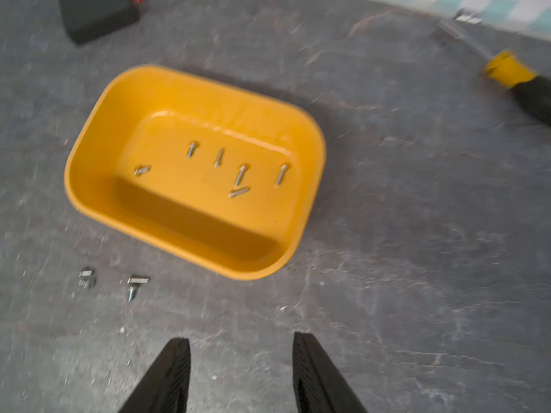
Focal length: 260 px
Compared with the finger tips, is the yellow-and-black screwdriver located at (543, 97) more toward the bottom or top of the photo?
The yellow-and-black screwdriver located at (543, 97) is nearer the top of the photo than the finger tips.
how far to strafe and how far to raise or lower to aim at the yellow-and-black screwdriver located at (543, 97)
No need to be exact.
It needs 32 centimetres to the right and 6 centimetres up.
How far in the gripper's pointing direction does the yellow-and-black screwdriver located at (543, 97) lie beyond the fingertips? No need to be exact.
Approximately 24 centimetres.
